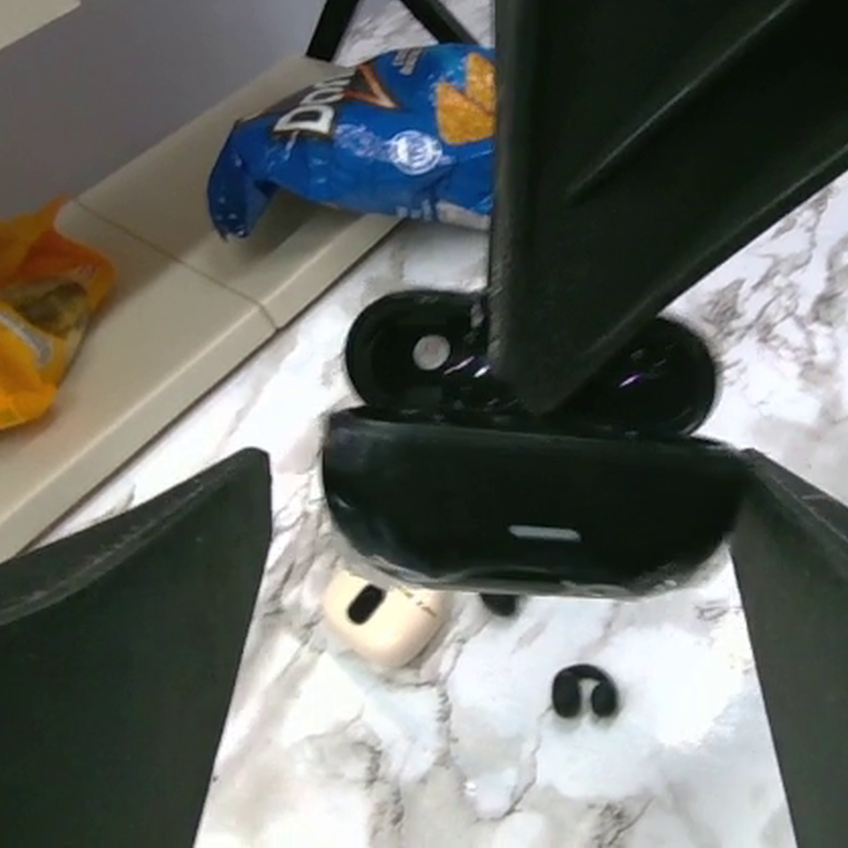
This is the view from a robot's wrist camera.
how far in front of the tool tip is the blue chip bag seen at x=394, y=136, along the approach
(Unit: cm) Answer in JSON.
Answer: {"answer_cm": 31.9}
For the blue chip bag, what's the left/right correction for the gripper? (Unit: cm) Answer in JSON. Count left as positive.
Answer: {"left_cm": 7.4}
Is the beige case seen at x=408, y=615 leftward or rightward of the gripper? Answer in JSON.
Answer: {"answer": "left"}
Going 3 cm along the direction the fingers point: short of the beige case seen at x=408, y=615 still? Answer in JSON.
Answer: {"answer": true}
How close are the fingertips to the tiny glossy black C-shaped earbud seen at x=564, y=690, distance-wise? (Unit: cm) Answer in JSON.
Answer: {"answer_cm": 20.2}
